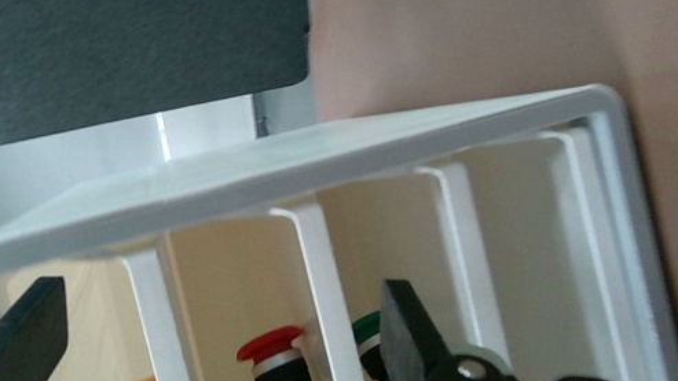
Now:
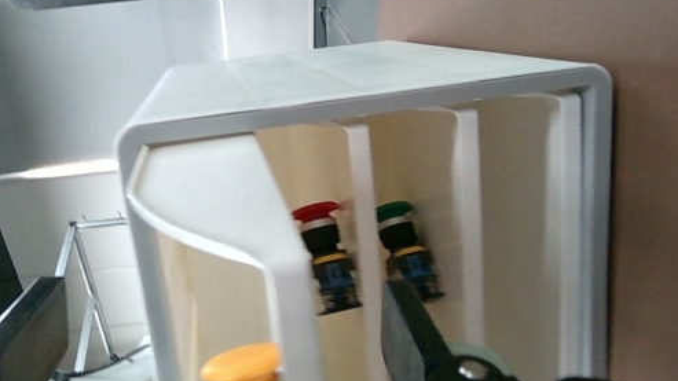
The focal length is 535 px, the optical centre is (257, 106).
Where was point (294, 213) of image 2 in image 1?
[241, 351]
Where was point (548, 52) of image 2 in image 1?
[527, 89]
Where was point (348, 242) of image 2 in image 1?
out of view
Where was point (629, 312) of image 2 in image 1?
out of view
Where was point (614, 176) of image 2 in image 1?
[655, 230]
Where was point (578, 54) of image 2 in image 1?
[566, 83]
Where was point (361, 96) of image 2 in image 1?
[305, 164]
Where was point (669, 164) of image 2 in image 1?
out of view
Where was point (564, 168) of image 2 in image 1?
[589, 228]
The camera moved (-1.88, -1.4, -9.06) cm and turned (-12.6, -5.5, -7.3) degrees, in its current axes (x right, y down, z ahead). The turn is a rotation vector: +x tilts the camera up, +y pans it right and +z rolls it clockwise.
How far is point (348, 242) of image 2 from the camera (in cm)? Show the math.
Same point in image 1: out of view, so can't triangulate
Depth by eye ≈ 36.8 cm
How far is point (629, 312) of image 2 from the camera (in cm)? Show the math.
Same point in image 1: out of view, so can't triangulate
Depth by eye ≈ 32.2 cm
